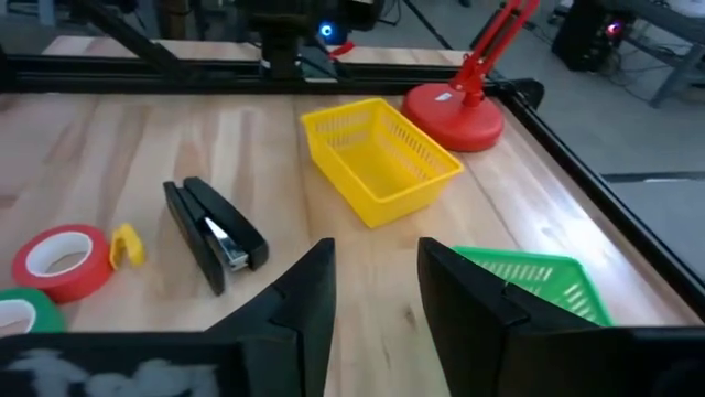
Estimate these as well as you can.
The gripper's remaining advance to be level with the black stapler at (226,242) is 18 cm.
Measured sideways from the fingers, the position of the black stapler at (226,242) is 12 cm left.
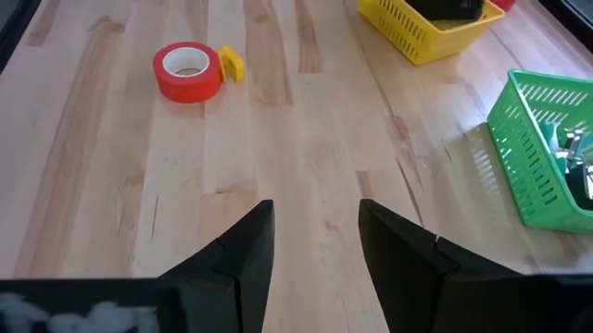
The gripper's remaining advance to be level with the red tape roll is 19 cm.
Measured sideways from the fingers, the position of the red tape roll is 11 cm left.
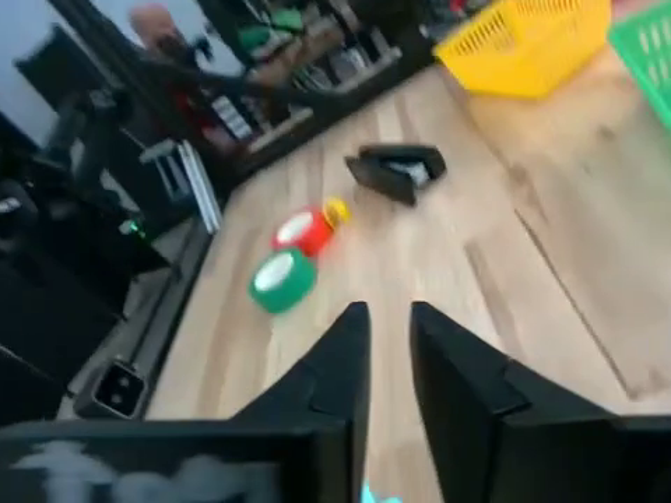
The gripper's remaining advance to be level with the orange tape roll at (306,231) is 32 cm.
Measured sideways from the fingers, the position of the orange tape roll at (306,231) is 6 cm left.
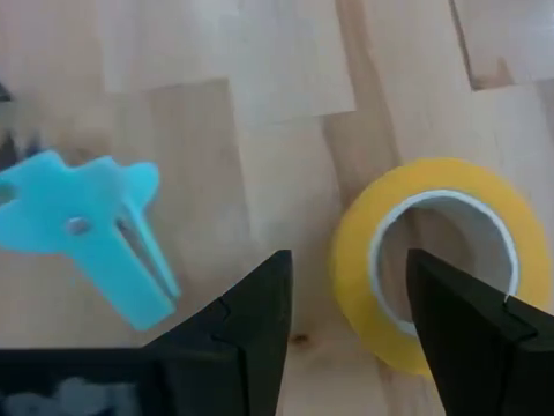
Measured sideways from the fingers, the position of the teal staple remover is 8 cm left.
